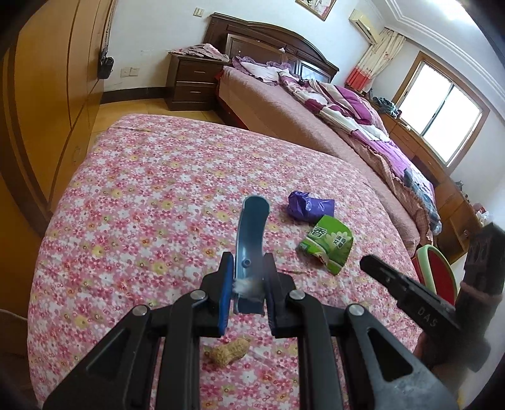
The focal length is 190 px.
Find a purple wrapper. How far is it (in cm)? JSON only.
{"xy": [305, 208], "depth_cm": 22.9}
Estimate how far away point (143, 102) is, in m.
1.407
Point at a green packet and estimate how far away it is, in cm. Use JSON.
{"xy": [330, 239], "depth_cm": 20.7}
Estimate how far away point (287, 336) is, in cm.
6.6
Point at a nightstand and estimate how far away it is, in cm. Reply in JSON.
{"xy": [192, 83], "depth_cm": 134.3}
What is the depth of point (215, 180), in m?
0.240
